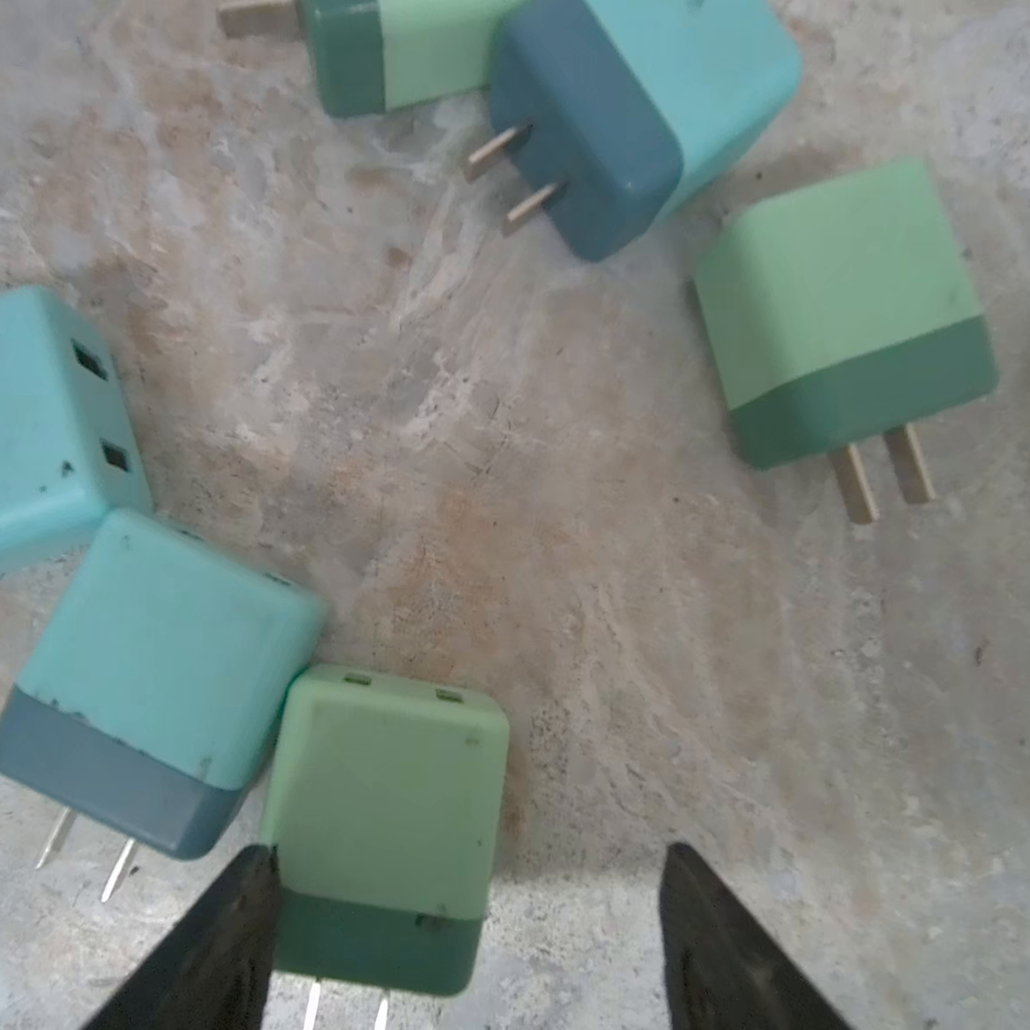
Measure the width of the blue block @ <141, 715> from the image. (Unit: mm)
41 mm

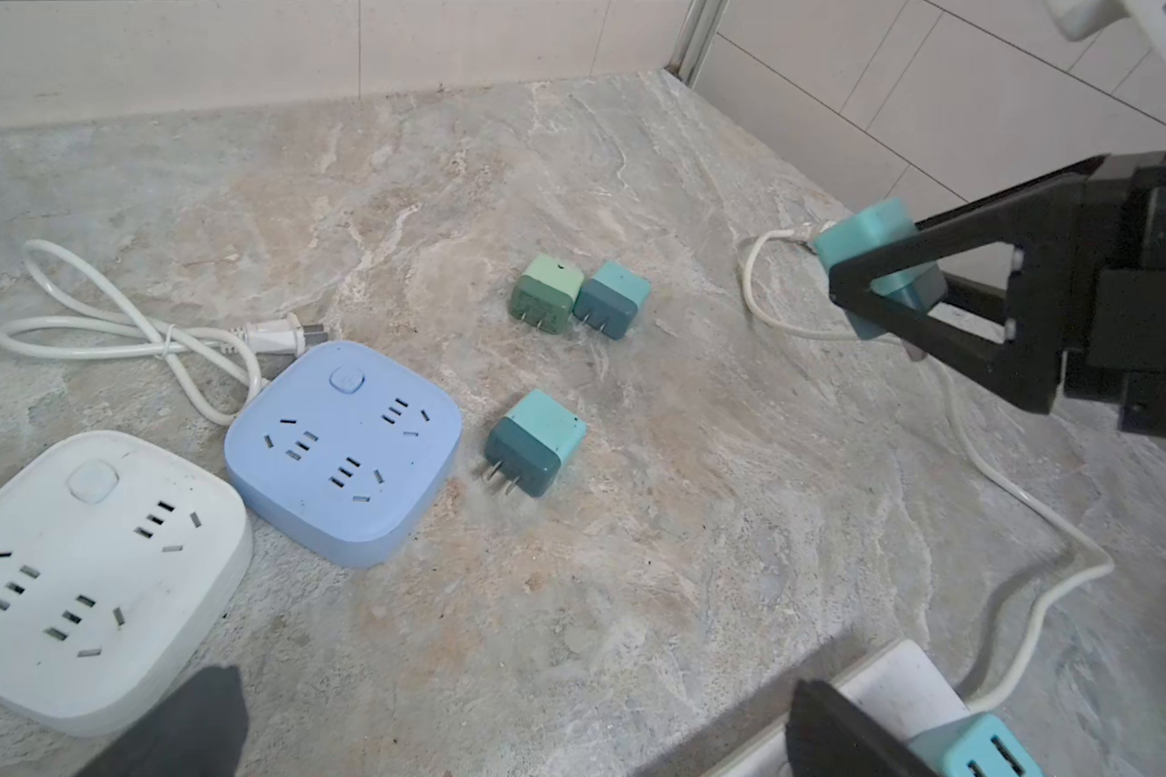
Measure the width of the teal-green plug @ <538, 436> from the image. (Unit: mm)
41 mm

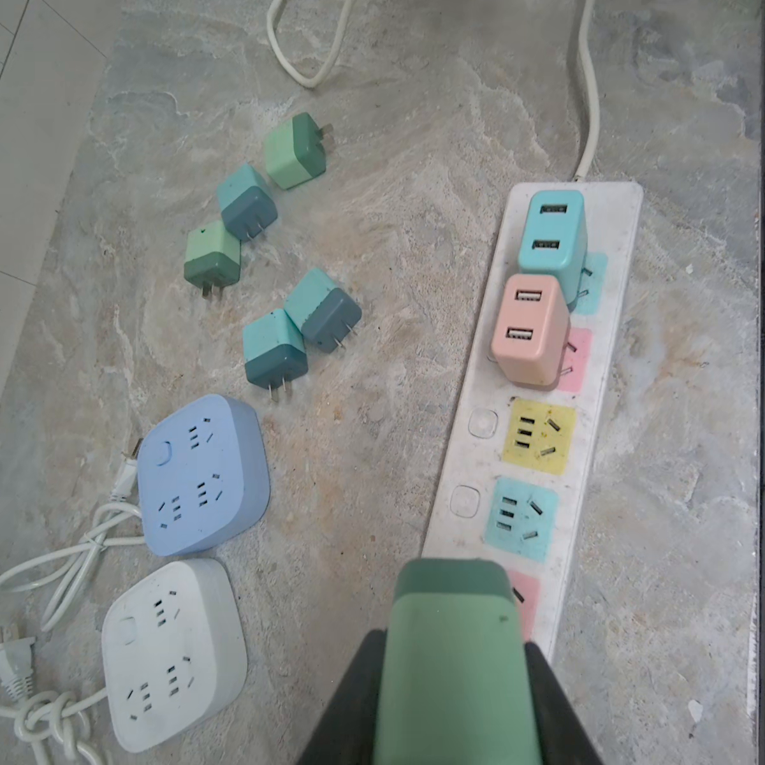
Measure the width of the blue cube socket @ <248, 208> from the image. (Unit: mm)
46 mm

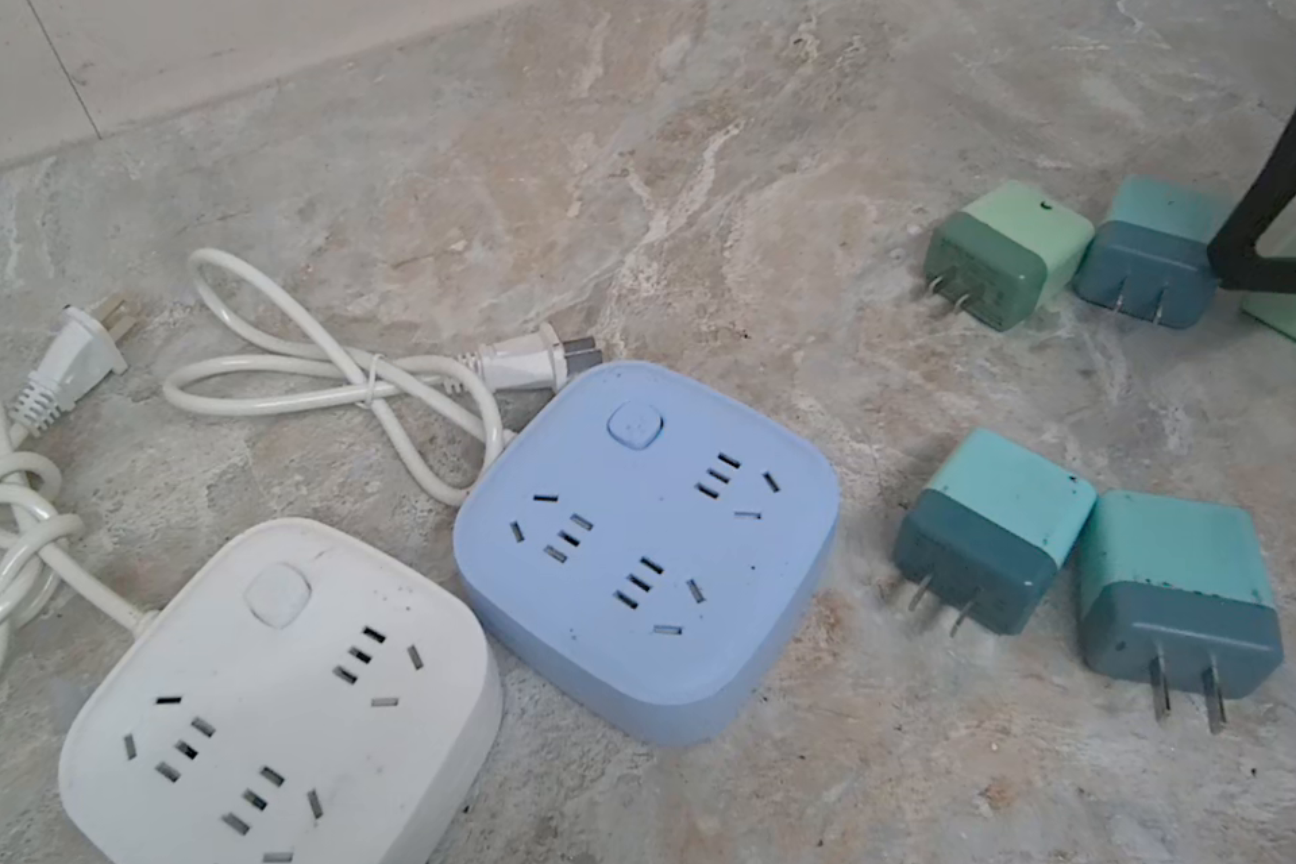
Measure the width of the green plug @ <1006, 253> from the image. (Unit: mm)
45 mm

